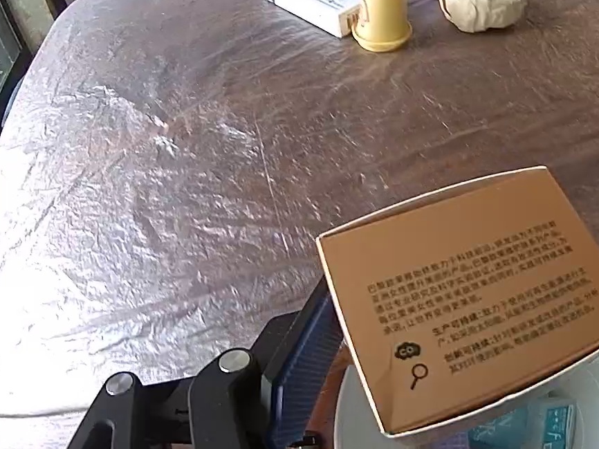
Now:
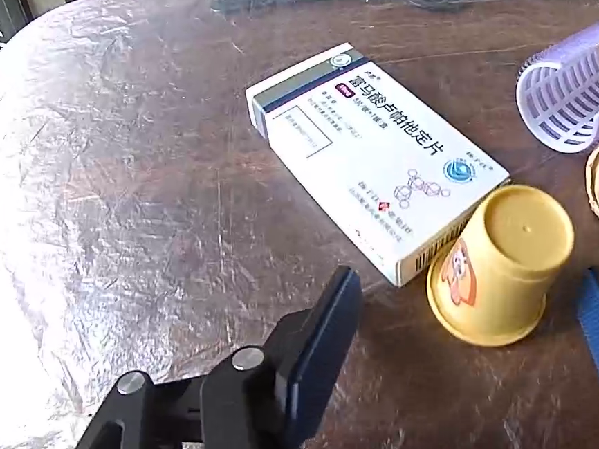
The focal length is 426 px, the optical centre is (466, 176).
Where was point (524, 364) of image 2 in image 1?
[401, 58]
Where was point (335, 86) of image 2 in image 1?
out of view
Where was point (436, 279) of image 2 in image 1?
[357, 27]
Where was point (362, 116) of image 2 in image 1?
out of view
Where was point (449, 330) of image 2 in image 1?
[363, 46]
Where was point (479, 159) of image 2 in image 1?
out of view
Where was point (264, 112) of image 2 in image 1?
out of view
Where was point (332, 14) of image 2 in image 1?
out of view
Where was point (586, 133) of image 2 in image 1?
out of view
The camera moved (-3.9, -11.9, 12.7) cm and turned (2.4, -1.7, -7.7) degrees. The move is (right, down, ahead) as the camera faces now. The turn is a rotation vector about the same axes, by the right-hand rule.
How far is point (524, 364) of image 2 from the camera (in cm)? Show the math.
Same point in image 1: (401, 58)
Lens distortion: too large to triangulate
Estimated depth ≈ 11.7 cm
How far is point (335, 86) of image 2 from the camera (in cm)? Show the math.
Same point in image 1: out of view, so can't triangulate
Estimated depth ≈ 15.2 cm
